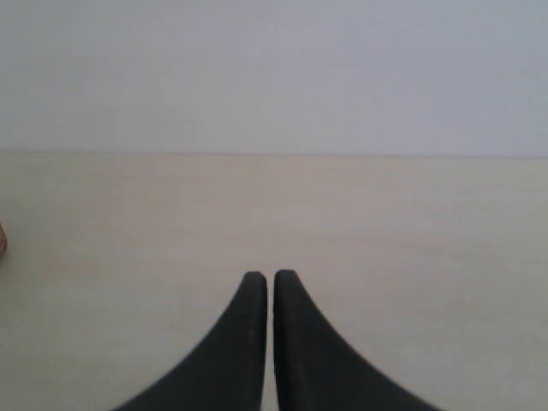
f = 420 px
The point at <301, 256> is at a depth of 18.2 inches.
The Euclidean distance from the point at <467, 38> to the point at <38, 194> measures 25.4 inches.
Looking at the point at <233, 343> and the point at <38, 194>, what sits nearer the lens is the point at <233, 343>.
